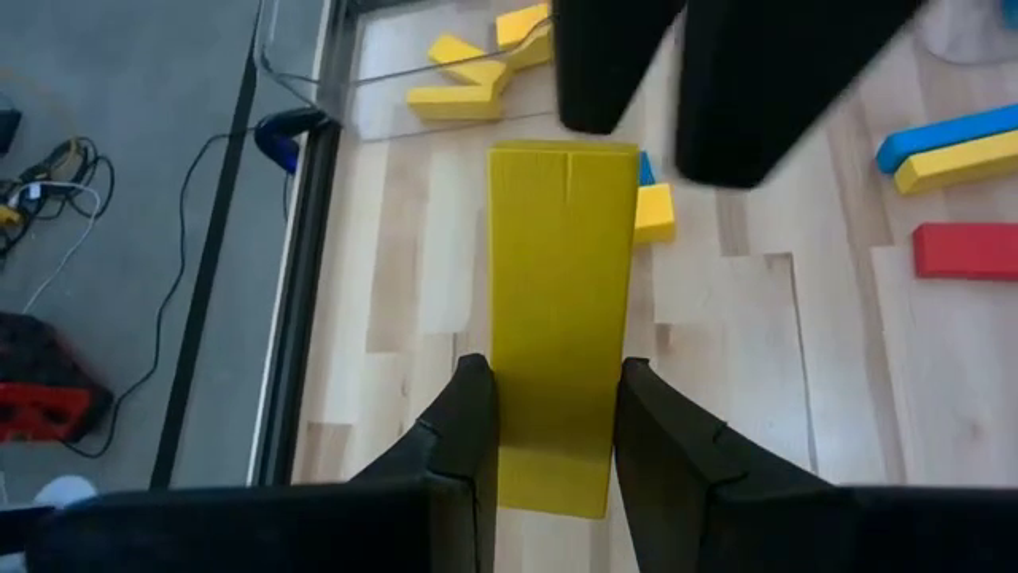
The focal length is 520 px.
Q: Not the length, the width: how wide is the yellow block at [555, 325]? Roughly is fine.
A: Just about 1 inch.
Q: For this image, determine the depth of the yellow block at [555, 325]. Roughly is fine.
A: Its depth is about 4 inches.
